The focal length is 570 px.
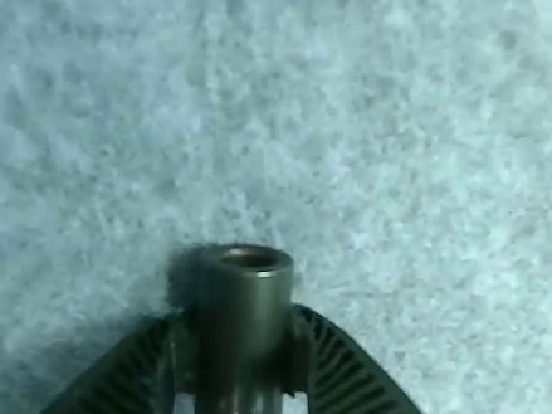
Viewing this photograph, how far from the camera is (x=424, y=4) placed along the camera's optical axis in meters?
0.11

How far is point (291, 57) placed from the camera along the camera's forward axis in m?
0.11

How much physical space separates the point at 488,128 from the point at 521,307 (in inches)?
1.71

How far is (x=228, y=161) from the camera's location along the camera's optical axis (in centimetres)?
11.2

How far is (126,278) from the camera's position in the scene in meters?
0.11

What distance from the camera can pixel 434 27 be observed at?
11.4cm

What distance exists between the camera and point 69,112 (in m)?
0.10

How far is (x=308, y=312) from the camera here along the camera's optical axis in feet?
0.38

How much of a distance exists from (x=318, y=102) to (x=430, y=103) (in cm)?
2.4

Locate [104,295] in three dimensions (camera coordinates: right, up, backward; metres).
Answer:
(-0.034, -0.018, -0.113)

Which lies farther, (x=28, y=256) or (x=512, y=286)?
(x=512, y=286)

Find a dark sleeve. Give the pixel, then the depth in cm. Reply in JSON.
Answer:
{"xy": [242, 286], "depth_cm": 10.2}

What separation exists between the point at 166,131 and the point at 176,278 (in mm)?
30

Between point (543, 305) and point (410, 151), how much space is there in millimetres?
51

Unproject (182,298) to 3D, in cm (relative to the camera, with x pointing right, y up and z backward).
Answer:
(-1.9, -1.9, -11.6)

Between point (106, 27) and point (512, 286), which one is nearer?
point (106, 27)

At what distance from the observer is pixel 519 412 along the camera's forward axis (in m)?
0.14

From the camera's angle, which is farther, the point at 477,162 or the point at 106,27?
the point at 477,162
